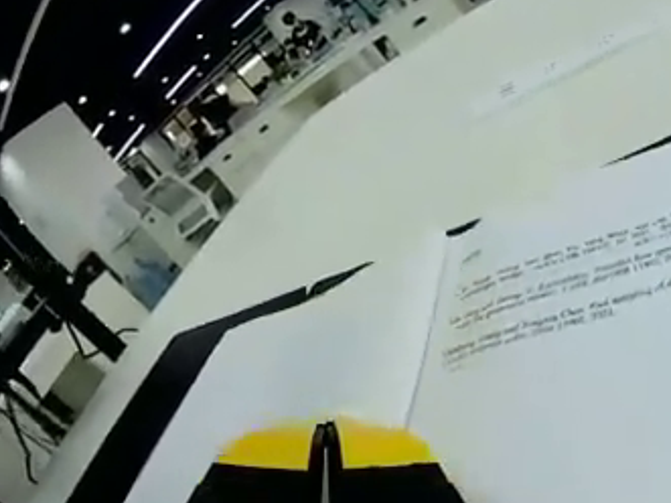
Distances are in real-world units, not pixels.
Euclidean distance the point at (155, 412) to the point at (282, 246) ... 18 centimeters
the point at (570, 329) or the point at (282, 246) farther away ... the point at (282, 246)
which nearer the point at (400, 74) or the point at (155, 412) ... the point at (155, 412)
